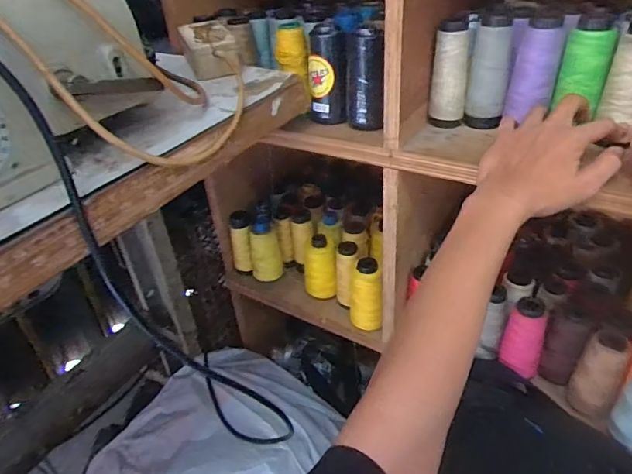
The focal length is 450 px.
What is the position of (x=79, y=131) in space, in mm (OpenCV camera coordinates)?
(-201, -90, 386)

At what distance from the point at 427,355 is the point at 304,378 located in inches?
25.48

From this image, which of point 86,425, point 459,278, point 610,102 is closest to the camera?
point 459,278

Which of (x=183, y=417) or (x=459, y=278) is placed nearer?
(x=459, y=278)

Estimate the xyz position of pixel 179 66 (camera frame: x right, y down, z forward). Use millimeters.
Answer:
(-184, -229, 613)

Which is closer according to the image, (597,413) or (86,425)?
(597,413)

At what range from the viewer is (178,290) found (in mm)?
819

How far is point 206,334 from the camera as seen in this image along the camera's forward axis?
3.414 feet

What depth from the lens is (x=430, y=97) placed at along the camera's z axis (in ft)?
1.774

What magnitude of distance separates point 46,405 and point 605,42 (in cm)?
90.6

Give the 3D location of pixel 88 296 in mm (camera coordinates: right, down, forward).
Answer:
(-535, 139, 1071)

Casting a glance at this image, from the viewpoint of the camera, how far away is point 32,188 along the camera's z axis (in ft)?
1.148

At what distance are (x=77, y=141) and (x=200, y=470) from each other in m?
0.505

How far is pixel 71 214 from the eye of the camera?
33.2cm

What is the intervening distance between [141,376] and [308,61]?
76.9 centimetres

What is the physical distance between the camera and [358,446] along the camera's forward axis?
0.279 metres

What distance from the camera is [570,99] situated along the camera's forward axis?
42.9 centimetres

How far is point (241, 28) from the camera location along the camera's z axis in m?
0.596

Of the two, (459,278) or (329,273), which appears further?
(329,273)

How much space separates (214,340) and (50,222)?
77.5 cm

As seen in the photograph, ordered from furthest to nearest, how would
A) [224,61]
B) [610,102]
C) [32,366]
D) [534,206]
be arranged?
[32,366] → [224,61] → [610,102] → [534,206]

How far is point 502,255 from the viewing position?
0.371m

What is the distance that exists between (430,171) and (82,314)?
0.947 m
